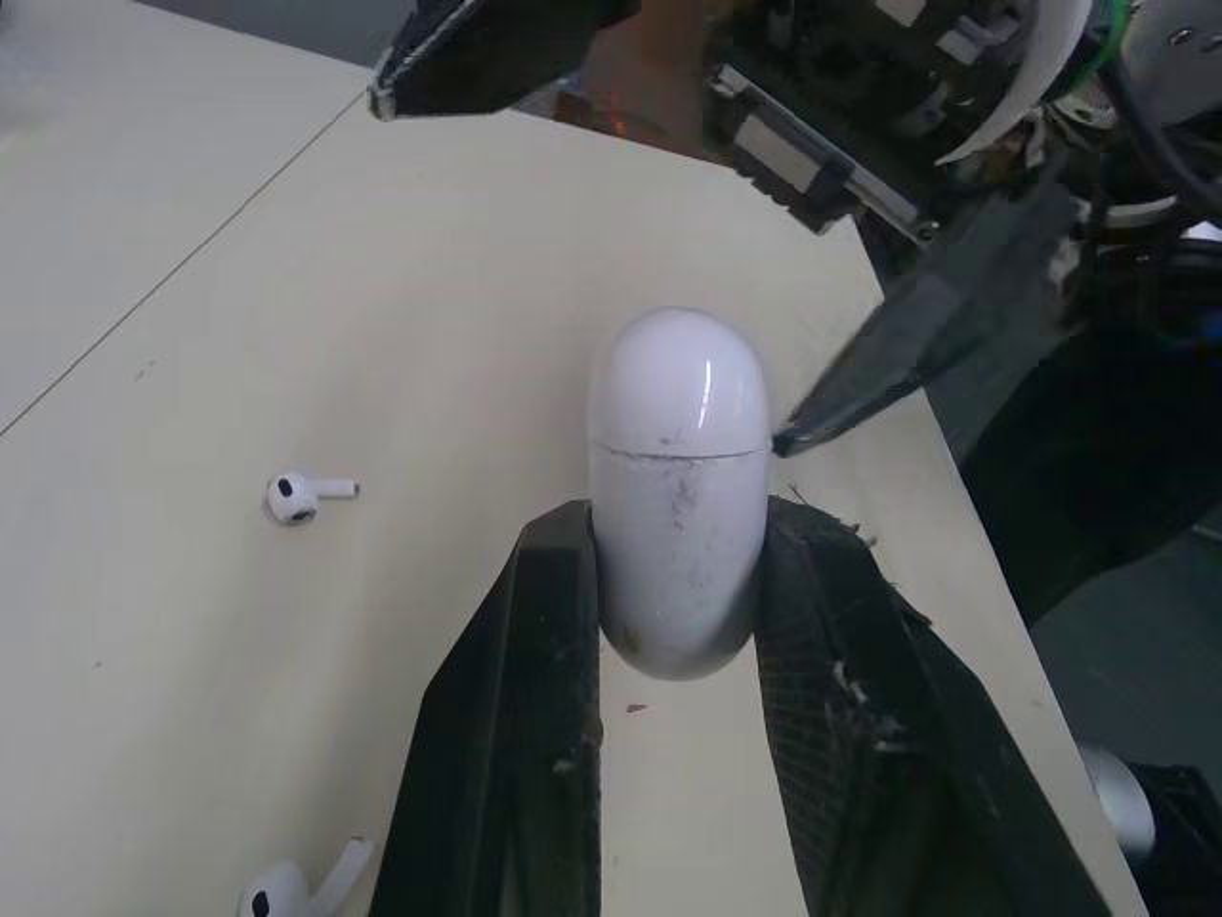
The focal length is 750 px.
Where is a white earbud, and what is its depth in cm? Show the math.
Position in the image: (294, 495)
Endpoints: (268, 498), (354, 498)
Size in the image = 354 - 268 = 86 px
Real size: about 2.8 cm
Depth = focal length * real size / size in the image = 750 * 2.8 / 86 = 24.4 cm
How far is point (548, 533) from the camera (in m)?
0.08
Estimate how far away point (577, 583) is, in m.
0.07
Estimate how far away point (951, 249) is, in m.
0.12
